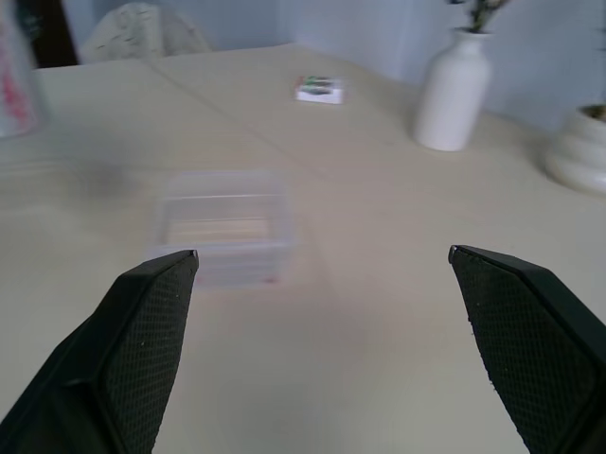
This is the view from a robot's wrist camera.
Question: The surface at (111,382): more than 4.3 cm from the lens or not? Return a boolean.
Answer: True

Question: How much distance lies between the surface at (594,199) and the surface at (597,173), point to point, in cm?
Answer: About 3.0 cm.

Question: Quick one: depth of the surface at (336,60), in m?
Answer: About 0.803 m.

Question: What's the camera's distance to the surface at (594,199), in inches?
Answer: About 16.2 in.

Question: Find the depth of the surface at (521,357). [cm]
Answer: About 7.1 cm.

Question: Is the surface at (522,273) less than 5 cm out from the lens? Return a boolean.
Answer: False

